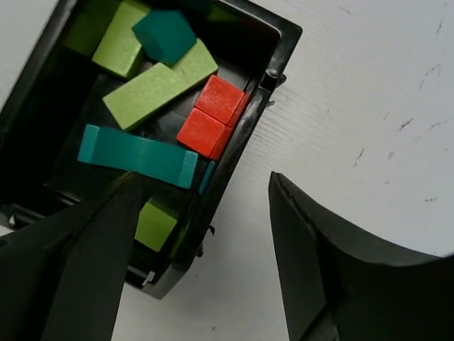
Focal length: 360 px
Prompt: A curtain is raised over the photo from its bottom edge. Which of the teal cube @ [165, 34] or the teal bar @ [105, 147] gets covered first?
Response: the teal bar

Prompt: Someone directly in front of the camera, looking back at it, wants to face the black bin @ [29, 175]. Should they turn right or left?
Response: right

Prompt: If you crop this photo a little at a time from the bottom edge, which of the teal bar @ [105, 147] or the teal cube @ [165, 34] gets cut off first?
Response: the teal bar

